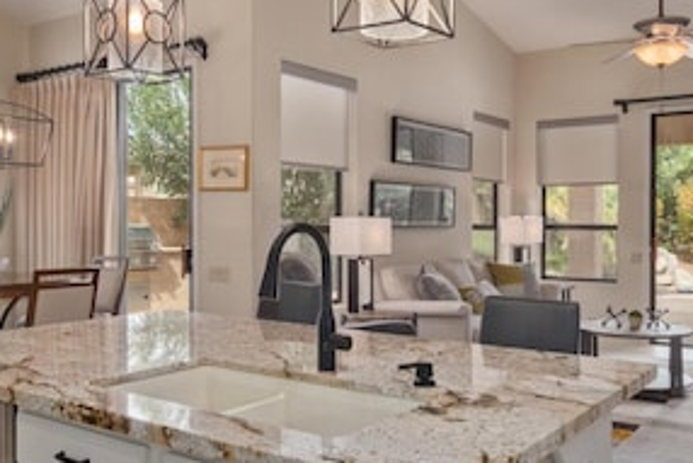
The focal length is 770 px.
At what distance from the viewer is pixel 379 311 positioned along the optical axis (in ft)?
19.0

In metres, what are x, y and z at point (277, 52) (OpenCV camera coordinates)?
(-0.46, -1.21, 5.19)

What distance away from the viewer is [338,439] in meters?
1.41

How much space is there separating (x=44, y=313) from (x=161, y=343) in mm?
2447

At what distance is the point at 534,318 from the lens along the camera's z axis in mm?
2707

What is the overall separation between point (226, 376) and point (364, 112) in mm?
4188

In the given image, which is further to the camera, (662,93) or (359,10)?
(662,93)

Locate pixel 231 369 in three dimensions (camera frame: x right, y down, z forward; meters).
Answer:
(-0.32, 0.38, 2.12)

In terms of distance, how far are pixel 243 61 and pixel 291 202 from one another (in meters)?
1.14

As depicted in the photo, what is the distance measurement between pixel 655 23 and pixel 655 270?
11.7ft

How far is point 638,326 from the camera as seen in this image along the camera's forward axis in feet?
18.3

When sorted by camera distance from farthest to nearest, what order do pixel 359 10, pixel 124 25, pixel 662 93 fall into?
pixel 662 93
pixel 124 25
pixel 359 10

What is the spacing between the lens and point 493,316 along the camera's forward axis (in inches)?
109

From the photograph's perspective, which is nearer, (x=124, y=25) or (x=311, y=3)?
(x=124, y=25)

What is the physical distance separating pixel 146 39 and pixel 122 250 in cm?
338

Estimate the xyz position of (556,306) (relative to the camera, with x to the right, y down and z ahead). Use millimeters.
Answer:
(729, 260, 2645)

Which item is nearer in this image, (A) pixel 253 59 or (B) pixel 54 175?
(A) pixel 253 59

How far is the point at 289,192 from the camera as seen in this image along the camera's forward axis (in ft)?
18.6

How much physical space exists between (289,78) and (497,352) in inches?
144

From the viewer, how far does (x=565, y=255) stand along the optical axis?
824cm

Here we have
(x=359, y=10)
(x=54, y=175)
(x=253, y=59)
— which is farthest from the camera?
(x=54, y=175)

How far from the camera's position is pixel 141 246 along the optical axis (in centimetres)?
579

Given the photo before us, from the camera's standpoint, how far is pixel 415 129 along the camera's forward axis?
6647 millimetres
